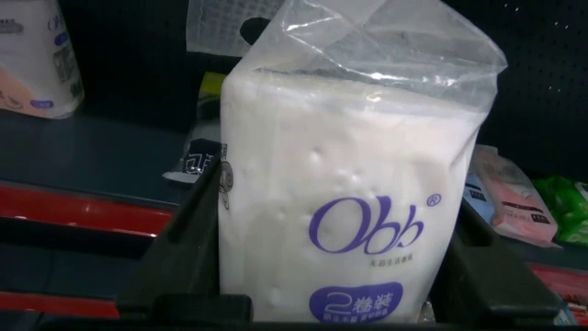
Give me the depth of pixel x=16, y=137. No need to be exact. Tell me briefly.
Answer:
Close to 0.38 metres.
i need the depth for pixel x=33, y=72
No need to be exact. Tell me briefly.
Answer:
About 0.36 metres from the camera.
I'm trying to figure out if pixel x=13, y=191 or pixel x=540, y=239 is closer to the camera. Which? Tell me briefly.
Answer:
That would be pixel x=13, y=191.
